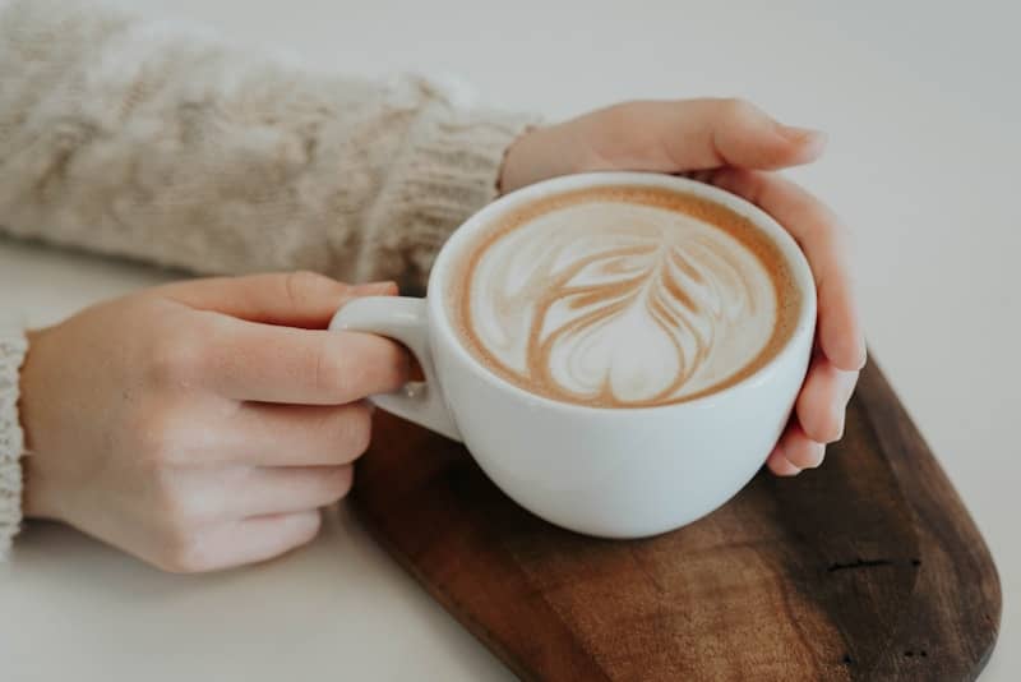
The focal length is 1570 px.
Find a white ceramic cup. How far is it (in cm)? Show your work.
Location: (580, 437)
Edge pixels: (331, 326), (775, 437)
Apparent span = sqrt((775 - 331)^2 + (437 - 326)^2) = 458 px
Actual span ≈ 12.3 cm
Depth = focal length * actual span / apparent span = 1570 * 12.3 / 458 = 42.2 cm
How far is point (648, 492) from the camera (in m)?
0.423
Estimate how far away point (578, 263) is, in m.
0.460
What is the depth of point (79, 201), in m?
0.566
